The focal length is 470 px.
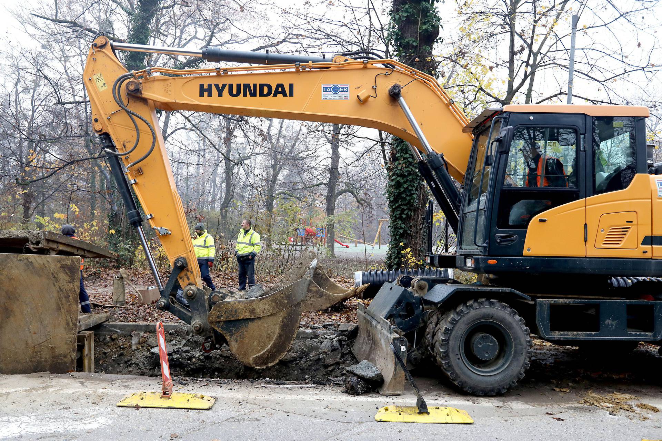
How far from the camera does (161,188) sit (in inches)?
228

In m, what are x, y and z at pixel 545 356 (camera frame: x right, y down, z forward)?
(3.16, 2.00, 6.99)

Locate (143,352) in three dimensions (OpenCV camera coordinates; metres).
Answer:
(-2.65, 1.87, 6.71)

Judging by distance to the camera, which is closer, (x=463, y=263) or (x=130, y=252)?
(x=463, y=263)

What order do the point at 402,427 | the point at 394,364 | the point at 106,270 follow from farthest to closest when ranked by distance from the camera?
the point at 106,270, the point at 394,364, the point at 402,427

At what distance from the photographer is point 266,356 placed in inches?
211

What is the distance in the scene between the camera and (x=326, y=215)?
22656 mm

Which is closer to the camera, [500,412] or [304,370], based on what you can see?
[500,412]

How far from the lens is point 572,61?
846cm

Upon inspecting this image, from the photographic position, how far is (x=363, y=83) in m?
5.88

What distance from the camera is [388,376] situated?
500 cm

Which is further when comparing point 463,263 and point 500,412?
point 463,263

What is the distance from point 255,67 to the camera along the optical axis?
5785mm

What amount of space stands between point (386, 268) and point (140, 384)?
7689mm

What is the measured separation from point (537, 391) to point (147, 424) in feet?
13.6

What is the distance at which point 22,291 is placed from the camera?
5484 millimetres

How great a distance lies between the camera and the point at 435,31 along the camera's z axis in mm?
11242

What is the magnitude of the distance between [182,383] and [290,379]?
1.45 m

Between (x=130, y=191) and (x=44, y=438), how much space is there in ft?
9.73

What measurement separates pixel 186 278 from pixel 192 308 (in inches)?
14.7

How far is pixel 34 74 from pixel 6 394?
10.9m

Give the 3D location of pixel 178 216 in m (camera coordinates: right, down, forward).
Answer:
(-1.85, -0.04, 5.77)

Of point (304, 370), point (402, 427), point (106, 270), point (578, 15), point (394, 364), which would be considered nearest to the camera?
point (402, 427)
